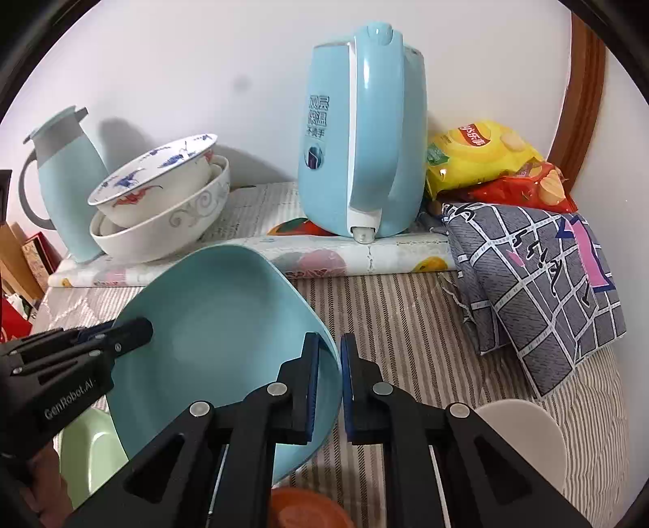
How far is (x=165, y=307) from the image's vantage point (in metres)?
0.14

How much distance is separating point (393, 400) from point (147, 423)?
154mm

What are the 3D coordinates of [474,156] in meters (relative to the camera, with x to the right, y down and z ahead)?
(0.177, -0.146, 0.242)

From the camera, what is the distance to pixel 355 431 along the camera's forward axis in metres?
0.06

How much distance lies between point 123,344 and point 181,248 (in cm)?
14.0

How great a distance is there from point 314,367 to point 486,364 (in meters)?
0.17

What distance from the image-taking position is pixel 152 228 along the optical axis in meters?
0.18

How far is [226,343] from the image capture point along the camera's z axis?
0.14 metres

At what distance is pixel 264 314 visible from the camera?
0.14 metres

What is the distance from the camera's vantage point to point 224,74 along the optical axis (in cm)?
22.6

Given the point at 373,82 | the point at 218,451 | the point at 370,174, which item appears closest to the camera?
the point at 218,451

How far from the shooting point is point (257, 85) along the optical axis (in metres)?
0.25

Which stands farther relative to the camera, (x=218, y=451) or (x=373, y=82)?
(x=373, y=82)

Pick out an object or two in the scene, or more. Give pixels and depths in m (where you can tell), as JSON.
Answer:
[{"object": "blue kettle", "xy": [360, 138], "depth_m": 0.134}, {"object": "green dish", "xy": [91, 447]}, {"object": "folded grey cloth", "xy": [535, 276], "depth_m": 0.175}, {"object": "teal dish", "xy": [219, 325], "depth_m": 0.146}, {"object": "cream plate", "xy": [527, 439]}]

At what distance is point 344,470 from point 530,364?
0.505 ft

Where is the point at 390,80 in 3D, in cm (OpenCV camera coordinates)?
(3.6, -11.7, 11.2)

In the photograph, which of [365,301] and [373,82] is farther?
[365,301]

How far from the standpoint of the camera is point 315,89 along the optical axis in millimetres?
179
